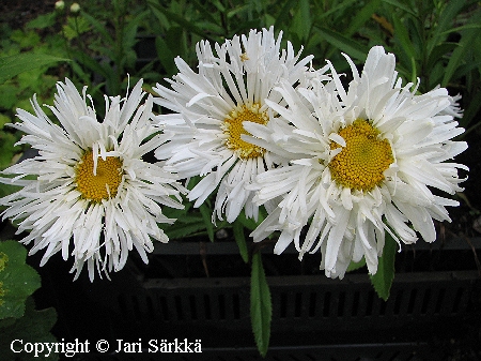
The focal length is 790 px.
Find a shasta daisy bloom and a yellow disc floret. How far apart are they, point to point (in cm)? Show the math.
Shasta daisy bloom: at (358, 165), depth ≈ 30.5 cm
Yellow disc floret: at (360, 158), depth ≈ 30.4 cm
Difference in the image plane ≈ 0.3 cm
Depth difference = 30.5 - 30.4 = 0.1 cm
Distance = √(difference in the image plane² + depth difference²) = √(0.3² + 0.1²) = 0.3 cm
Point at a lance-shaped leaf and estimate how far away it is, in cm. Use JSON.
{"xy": [260, 305], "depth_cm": 42.1}
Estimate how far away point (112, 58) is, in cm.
50.8
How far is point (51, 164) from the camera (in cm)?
33.4
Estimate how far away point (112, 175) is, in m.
0.340
